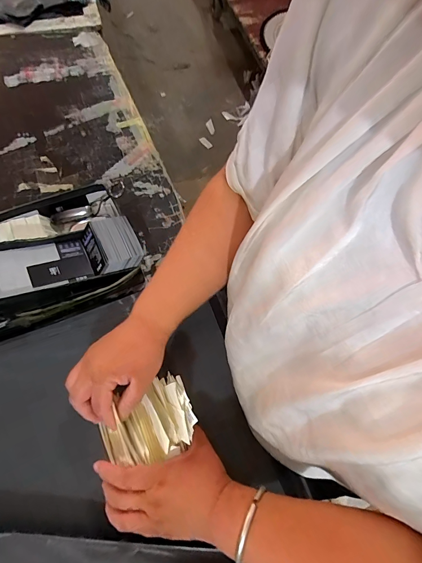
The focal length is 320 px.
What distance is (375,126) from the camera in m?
0.185

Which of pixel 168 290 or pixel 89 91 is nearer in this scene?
pixel 168 290

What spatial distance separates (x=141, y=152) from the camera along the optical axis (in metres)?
0.728

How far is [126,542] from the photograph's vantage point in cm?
37.1

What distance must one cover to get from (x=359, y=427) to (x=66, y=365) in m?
0.420

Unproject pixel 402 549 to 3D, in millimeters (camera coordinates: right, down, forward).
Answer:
(150, 210, 254)

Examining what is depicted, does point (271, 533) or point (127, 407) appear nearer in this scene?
point (271, 533)

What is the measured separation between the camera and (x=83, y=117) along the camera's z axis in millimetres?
766

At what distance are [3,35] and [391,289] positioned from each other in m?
1.208

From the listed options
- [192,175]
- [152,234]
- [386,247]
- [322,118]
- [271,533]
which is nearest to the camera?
[386,247]

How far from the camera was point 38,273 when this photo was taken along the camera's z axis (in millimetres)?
496

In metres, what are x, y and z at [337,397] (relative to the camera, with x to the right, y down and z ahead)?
(0.088, 0.082, 0.227)

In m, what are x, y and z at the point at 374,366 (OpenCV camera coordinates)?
(0.102, 0.053, 0.201)

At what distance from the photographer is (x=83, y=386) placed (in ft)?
1.247

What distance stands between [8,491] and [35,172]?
1.874 feet

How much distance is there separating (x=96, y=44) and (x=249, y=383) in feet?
3.270

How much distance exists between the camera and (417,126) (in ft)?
0.547

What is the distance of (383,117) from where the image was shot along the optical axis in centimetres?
18.0

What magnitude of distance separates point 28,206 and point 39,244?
11.3 centimetres

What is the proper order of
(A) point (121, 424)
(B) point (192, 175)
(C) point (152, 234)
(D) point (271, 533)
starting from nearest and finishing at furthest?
1. (D) point (271, 533)
2. (A) point (121, 424)
3. (C) point (152, 234)
4. (B) point (192, 175)

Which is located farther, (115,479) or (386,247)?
(115,479)

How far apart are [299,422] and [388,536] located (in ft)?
0.369

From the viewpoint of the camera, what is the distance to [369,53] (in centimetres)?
18.2
